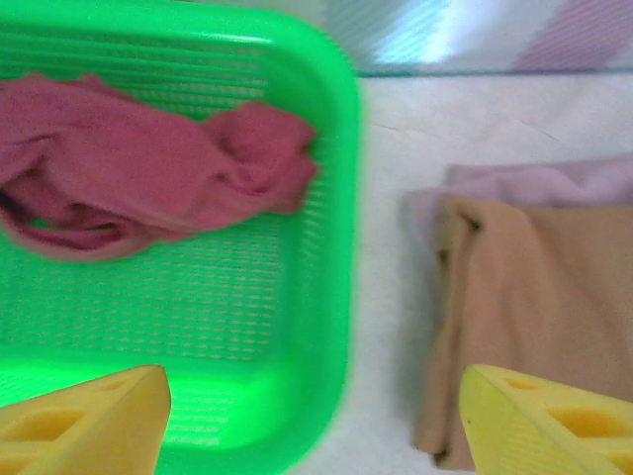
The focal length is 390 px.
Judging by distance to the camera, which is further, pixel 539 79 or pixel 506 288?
pixel 539 79

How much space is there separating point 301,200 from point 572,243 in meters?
0.185

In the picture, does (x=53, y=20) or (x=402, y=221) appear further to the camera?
(x=402, y=221)

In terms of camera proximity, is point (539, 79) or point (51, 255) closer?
point (51, 255)

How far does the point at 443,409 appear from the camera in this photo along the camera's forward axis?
0.237 m

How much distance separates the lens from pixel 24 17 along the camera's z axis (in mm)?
234

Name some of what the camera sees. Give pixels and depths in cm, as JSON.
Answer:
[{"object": "green basket", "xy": [341, 199], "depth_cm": 21.4}]

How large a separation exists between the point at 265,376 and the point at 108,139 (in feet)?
0.640

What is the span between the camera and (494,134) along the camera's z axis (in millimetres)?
325

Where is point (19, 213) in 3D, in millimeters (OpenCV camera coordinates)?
(-211, -19, 279)

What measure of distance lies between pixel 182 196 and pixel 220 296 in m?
0.083

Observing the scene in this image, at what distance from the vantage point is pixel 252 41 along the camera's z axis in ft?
0.767

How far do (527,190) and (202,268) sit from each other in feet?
0.804

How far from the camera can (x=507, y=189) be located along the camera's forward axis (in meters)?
0.279

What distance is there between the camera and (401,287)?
11.82 inches

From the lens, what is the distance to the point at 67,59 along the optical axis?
259 millimetres

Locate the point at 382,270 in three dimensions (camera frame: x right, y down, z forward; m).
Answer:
(0.056, 0.025, 0.303)

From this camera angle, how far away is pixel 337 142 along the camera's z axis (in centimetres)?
22.3
